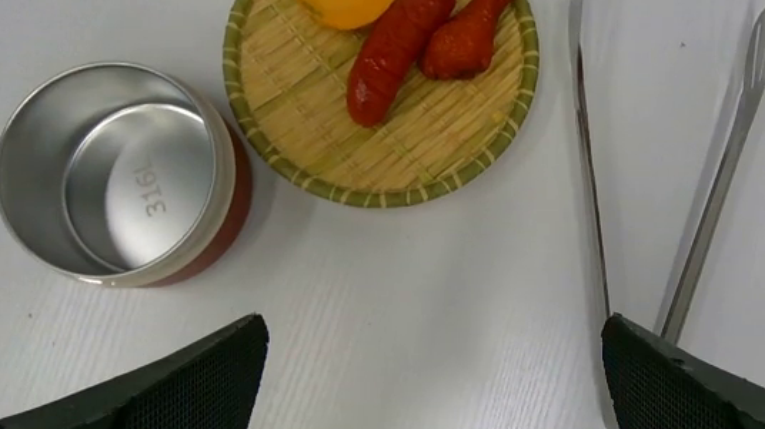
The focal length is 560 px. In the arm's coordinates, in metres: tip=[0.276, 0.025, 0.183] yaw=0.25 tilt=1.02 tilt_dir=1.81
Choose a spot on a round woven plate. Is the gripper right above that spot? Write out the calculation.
Round woven plate: at (403, 148)
Where the gripper would land: (429, 329)
Offset right in the picture ≈ -0.016 m
Offset up in the picture ≈ 0.101 m
Picture right, in the arm's axes = (cos(yaw), sin(yaw)) = (cos(0.25), sin(0.25)) = (0.969, 0.247)
Picture up, in the arm's axes = (-sin(yaw), cos(yaw)) = (-0.247, 0.969)
Move = offset right * picture right + offset up * picture up = -0.016 * (0.969, 0.247) + 0.101 * (-0.247, 0.969) = (-0.040, 0.094) m
Target = tip + move = (0.276, 0.025) + (-0.040, 0.094) = (0.236, 0.119) m
Length of the move = sqrt((-0.040)^2 + 0.094^2) = 0.102 m
Lined up (within 0.02 m)? 0.102 >= 0.02, so no
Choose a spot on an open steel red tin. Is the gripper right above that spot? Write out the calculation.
Open steel red tin: at (132, 181)
Where the gripper would land: (429, 329)
Offset right in the picture ≈ -0.171 m
Offset up in the picture ≈ 0.082 m
Picture right, in the arm's axes = (cos(yaw), sin(yaw)) = (cos(0.25), sin(0.25)) = (0.969, 0.247)
Picture up, in the arm's axes = (-sin(yaw), cos(yaw)) = (-0.247, 0.969)
Move = offset right * picture right + offset up * picture up = -0.171 * (0.969, 0.247) + 0.082 * (-0.247, 0.969) = (-0.186, 0.037) m
Target = tip + move = (0.276, 0.025) + (-0.186, 0.037) = (0.090, 0.062) m
Length of the move = sqrt((-0.186)^2 + 0.037^2) = 0.190 m
Lined up (within 0.02 m)? 0.190 >= 0.02, so no
